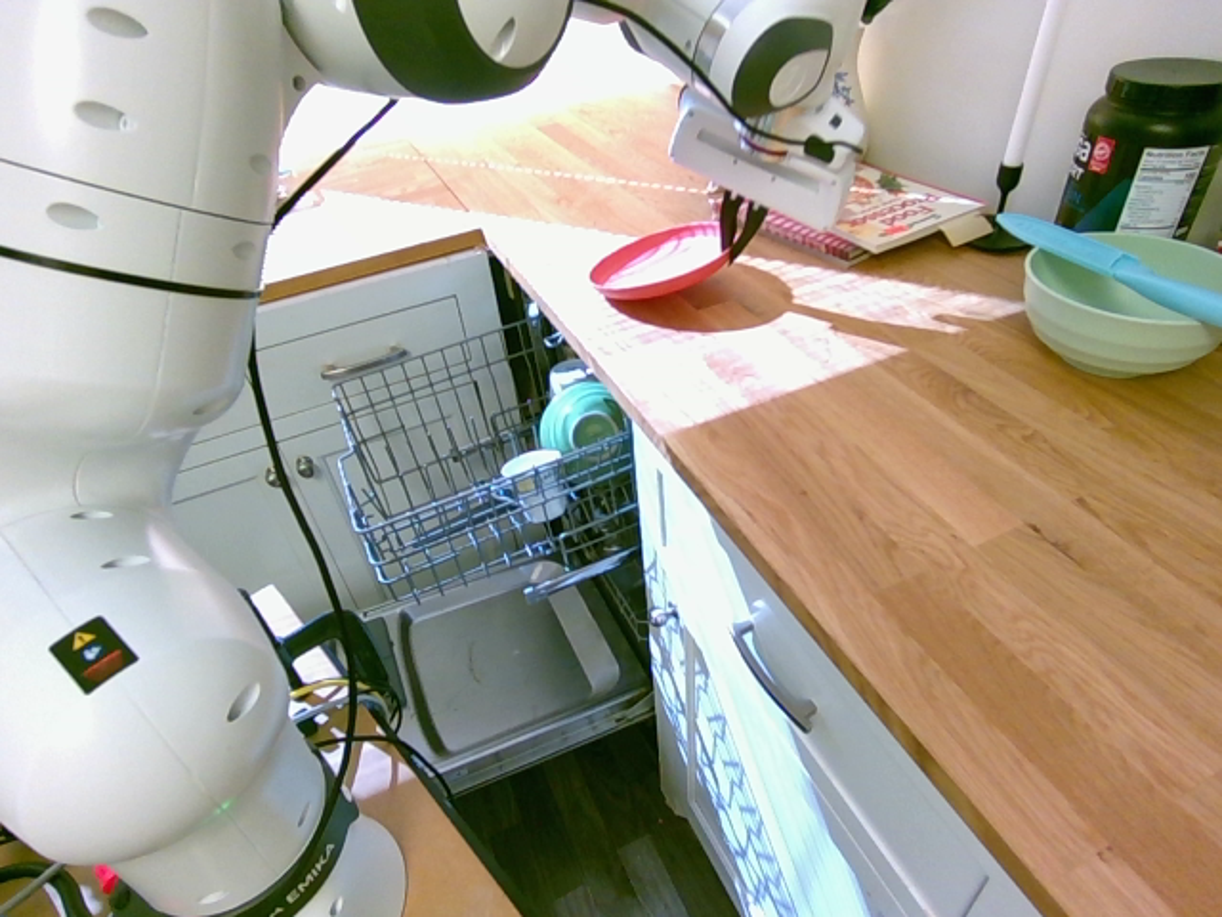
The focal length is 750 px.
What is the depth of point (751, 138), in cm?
75.1
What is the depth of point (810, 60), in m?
0.618
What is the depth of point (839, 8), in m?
0.628
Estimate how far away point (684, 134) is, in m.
0.799
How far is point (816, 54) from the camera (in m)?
0.617
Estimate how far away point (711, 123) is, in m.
0.775
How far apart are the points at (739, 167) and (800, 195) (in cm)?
7.2
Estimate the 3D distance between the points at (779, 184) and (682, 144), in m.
0.116
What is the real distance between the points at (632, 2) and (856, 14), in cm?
31.0
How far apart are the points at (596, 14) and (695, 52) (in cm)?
20.1
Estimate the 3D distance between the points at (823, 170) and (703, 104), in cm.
14.2
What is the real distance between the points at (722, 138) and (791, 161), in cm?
7.7
